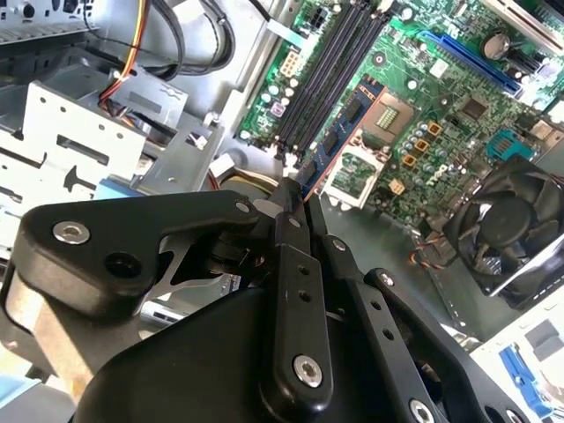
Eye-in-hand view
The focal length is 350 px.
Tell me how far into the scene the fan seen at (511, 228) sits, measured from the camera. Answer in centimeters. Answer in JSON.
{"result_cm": 26.9}
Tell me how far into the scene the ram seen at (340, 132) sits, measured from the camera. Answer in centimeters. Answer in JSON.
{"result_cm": 14.4}
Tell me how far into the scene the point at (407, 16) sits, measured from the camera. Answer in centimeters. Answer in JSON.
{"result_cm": 28.5}
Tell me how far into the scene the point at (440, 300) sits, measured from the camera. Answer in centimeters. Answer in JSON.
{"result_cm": 30.9}
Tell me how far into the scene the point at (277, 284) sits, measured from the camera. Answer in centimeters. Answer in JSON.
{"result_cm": 8.3}
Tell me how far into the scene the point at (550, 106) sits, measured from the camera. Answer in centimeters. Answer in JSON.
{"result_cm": 32.3}
